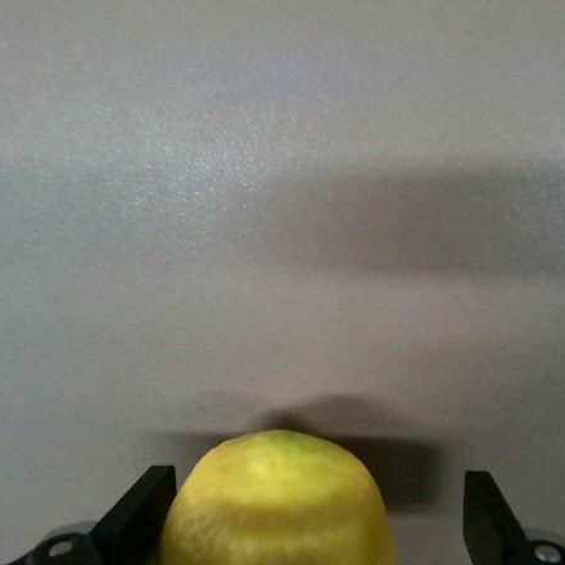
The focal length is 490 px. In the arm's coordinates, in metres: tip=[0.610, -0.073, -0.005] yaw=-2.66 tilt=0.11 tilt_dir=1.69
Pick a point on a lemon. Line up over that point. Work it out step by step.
Lemon: at (278, 523)
Spot straight below the gripper: (320, 494)
Error right in the picture ≈ -0.005 m
Error up in the picture ≈ 0.022 m (measured parallel to the ground, though from here the point appears below the landing spot)
Picture right, in the arm's axes = (cos(yaw), sin(yaw)) = (cos(-2.66), sin(-2.66)) = (-0.886, -0.463)
Picture up, in the arm's axes = (-sin(yaw), cos(yaw)) = (0.463, -0.886)
Move = error right × picture right + error up × picture up = -0.005 × (-0.886, -0.463) + 0.022 × (0.463, -0.886) = (0.015, -0.017) m
New position = tip + move = (0.610, -0.073) + (0.015, -0.017) = (0.625, -0.090) m
Length of the move = √(0.015² + (-0.017)²) = 0.023 m
Lined up before moving (within 0.02 m)? 0.023 ≥ 0.02, so no
